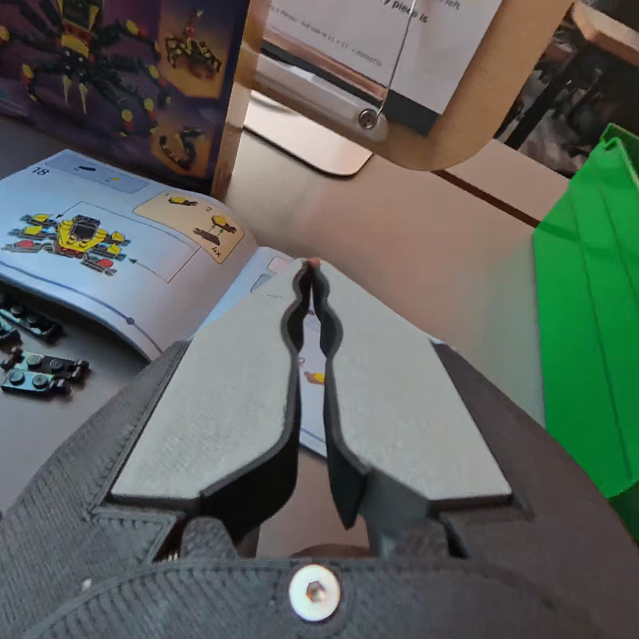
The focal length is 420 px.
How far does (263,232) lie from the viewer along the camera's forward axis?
26.3cm

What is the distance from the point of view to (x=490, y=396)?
0.274 feet

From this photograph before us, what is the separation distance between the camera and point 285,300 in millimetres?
111

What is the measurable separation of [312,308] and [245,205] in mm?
93

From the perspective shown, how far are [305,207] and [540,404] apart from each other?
7.73 inches

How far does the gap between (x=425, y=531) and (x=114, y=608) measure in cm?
4.0

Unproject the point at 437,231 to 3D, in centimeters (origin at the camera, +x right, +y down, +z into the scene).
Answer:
(9.5, -7.2, 33.9)

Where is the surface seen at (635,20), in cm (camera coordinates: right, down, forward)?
(161.8, -153.9, 213.0)

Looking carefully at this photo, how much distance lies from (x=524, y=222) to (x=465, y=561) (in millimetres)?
408

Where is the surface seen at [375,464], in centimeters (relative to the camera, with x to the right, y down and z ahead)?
(0.9, 2.4, 7.0)

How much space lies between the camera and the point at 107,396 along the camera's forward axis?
0.557ft

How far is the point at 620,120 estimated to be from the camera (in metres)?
1.754

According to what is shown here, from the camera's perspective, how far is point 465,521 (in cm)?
6.3

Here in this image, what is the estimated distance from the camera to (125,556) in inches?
2.27

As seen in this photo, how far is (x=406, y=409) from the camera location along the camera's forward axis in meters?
0.080

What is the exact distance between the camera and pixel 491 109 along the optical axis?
10.31 inches
